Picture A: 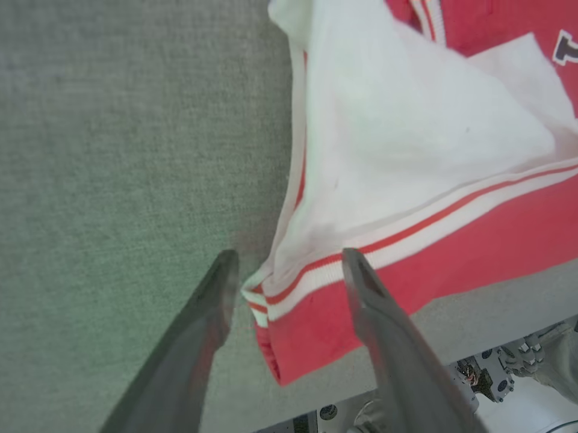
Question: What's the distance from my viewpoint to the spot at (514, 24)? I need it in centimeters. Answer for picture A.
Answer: 11.0

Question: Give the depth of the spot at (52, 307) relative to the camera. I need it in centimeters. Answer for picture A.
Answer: 10.8

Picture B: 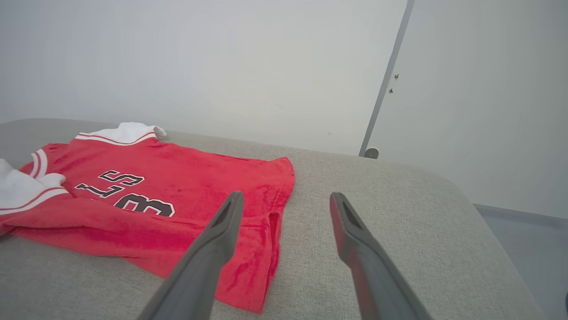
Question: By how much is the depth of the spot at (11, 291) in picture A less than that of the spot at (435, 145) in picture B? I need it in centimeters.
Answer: 57.5

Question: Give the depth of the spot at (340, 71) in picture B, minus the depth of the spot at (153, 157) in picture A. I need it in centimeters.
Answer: 44.3

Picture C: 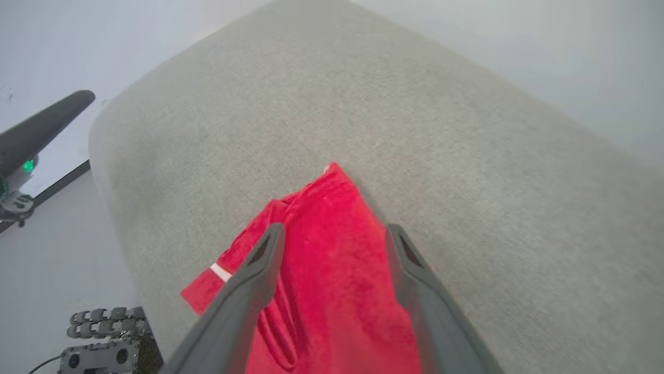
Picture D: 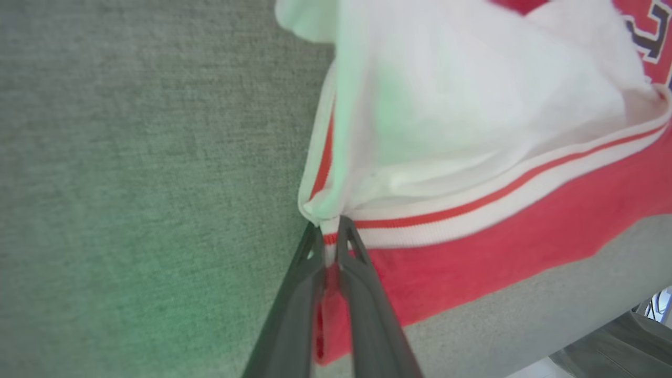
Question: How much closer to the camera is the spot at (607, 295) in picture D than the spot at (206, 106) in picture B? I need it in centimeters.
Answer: 45.8

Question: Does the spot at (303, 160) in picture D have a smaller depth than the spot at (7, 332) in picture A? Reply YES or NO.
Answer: YES.

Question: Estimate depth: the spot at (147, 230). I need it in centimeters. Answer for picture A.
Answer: 10.7

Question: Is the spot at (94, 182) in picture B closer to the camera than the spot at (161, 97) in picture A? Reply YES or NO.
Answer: NO.

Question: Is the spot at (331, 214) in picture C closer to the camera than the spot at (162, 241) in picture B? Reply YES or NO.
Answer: YES.

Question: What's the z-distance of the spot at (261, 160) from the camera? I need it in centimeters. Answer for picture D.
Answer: 8.2

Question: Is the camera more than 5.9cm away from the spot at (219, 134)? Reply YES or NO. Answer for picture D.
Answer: YES.

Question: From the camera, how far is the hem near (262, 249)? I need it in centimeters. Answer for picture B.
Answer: 24.2

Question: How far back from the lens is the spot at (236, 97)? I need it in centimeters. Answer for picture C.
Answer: 35.0

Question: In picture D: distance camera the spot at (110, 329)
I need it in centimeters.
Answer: 8.4

